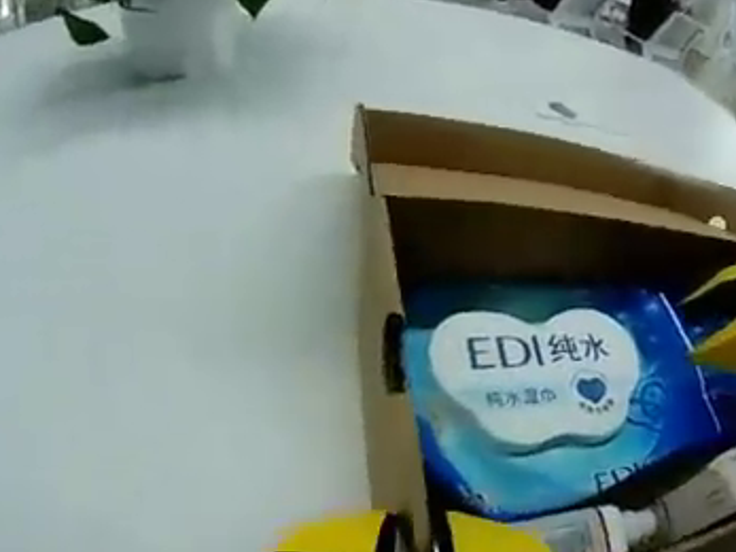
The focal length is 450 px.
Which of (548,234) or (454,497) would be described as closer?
(454,497)

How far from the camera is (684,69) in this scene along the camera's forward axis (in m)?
2.528

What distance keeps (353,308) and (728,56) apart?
4.136 metres

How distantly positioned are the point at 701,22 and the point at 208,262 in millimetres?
3575

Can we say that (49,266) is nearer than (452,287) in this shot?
No

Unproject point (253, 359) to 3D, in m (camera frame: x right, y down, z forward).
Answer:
(-0.061, 0.043, 0.227)

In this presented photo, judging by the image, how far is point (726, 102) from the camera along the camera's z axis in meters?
3.091

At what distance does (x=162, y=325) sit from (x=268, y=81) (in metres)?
0.334

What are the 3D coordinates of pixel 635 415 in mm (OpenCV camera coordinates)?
(127, 66, 179)

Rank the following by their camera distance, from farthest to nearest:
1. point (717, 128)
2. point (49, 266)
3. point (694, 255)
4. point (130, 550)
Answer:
point (717, 128), point (49, 266), point (694, 255), point (130, 550)

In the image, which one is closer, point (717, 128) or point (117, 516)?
point (117, 516)

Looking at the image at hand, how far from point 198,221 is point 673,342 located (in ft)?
1.012

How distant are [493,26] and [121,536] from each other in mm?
965

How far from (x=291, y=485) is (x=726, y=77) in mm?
4294

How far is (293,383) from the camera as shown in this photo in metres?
0.220

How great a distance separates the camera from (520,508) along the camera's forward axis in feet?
0.515

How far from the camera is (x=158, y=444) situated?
188 millimetres

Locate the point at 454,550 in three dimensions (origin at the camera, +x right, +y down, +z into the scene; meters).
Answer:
(0.017, 0.056, 0.078)

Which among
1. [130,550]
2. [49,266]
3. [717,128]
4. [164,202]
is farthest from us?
[717,128]

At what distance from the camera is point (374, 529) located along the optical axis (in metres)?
0.090

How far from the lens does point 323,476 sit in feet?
0.618

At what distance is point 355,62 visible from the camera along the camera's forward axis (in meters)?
0.526

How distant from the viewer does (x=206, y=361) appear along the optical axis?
0.223 metres
